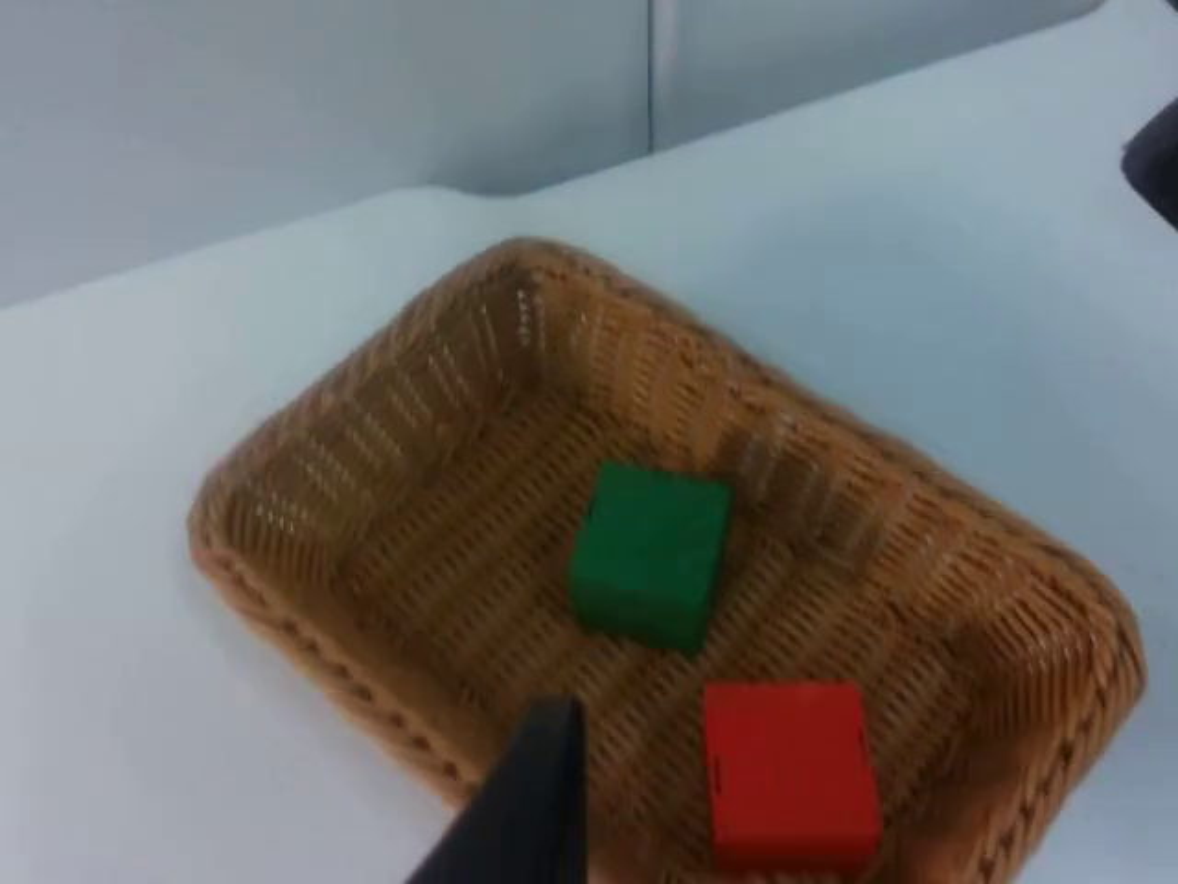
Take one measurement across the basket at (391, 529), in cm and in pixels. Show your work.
True size ~ 29.1 cm
Opposite edges: (304, 393), (1037, 843)
Size in the image = sqrt((1037 - 304)**2 + (843 - 393)**2) = 860 px
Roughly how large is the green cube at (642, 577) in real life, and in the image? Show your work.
True size ~ 6.3 cm
Opposite edges: (631, 636), (664, 472)
Size in the image = sqrt((664 - 631)**2 + (636 - 472)**2) = 167 px
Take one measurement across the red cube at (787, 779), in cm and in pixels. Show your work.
True size ~ 4.9 cm
Opposite edges: (709, 779), (873, 779)
Size in the image = 873 - 709 = 164 px
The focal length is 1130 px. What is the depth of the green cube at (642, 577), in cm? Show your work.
Distance = focal length * true size / size in the image = 1130 * 6.3 / 167 = 42.6 cm
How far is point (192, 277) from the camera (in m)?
0.55
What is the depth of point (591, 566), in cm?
38.9
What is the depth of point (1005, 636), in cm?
39.8
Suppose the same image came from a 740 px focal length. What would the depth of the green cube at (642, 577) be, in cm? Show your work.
Distance = focal length * true size / size in the image = 740 * 6.3 / 167 = 27.9 cm
